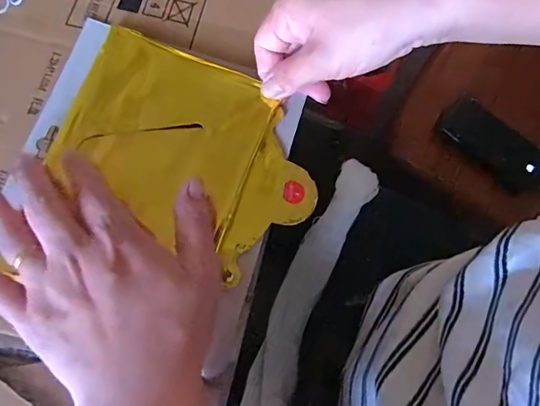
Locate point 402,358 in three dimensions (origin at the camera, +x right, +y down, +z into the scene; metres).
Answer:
(0.095, 0.110, 0.332)

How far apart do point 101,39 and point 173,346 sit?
215mm

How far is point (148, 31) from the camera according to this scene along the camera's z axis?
0.318 m

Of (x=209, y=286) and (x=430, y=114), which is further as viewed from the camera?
(x=430, y=114)

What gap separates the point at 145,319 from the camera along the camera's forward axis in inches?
8.64

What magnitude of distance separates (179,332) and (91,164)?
122 mm

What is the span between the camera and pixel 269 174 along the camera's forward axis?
11.58 inches

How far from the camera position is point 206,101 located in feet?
0.977

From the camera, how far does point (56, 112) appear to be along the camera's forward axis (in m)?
0.302

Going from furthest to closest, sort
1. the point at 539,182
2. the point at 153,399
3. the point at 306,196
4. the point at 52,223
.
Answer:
the point at 539,182 > the point at 306,196 > the point at 52,223 > the point at 153,399

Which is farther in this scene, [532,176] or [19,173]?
[532,176]

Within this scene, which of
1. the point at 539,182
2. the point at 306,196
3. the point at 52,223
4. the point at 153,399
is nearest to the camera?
the point at 153,399

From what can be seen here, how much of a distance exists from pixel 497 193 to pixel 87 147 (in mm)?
581

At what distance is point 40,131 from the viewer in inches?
11.72

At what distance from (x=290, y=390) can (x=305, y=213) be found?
31.9 cm

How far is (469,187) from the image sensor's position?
667mm

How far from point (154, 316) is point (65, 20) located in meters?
0.226

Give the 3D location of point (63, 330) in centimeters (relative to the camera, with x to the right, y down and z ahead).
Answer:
(-9.7, 5.9, 22.0)

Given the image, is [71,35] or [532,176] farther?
[532,176]

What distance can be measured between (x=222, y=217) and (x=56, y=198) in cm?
9.4

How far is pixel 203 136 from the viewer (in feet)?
0.962

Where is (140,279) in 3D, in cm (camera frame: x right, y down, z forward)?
(-6.2, 3.6, 22.4)

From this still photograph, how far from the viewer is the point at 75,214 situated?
0.785 ft
